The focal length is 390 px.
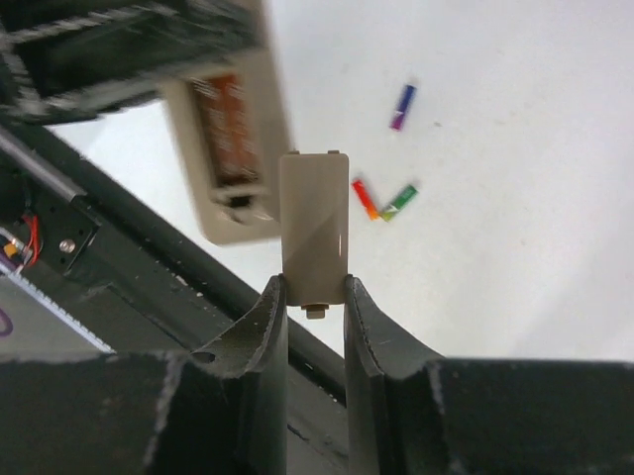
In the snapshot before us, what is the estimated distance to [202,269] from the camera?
0.42 metres

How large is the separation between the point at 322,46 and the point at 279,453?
1.204ft

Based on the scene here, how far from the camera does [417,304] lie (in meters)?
0.40

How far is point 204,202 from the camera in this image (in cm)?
17.0

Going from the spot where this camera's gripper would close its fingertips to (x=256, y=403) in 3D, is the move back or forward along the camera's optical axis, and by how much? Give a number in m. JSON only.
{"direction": "back", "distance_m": 0.078}

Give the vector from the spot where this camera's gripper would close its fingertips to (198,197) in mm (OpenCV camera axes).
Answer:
(-53, -36, 20)

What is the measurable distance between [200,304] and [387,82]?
30.1 cm

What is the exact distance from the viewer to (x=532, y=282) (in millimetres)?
385

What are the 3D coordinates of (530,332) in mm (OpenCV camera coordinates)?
(213, 94, 392)

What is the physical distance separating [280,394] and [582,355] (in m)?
0.40

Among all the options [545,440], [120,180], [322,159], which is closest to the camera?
[545,440]

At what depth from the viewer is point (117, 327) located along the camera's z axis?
1.415 feet

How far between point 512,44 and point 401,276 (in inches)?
9.64

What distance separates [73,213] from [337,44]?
329mm

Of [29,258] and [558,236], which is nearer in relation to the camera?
[558,236]

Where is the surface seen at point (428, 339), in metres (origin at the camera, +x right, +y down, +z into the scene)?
(0.112, 0.104, 0.405)

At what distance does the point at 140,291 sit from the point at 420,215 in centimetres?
31.2

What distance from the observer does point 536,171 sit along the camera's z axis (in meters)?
0.37

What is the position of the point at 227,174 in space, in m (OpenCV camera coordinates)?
(-0.040, -0.028, 0.165)

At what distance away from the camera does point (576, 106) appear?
14.19 inches

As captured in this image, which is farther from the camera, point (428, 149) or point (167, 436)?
point (428, 149)

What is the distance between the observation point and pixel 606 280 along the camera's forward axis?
0.38 meters

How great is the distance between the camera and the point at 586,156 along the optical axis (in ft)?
1.20

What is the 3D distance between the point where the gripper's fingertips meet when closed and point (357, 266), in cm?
25.6

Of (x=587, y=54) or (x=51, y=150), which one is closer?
(x=587, y=54)

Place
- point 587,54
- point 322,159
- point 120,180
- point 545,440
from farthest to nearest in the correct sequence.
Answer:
point 120,180, point 587,54, point 322,159, point 545,440

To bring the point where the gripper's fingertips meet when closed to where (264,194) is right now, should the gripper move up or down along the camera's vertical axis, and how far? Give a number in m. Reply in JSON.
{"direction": "up", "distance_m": 0.036}
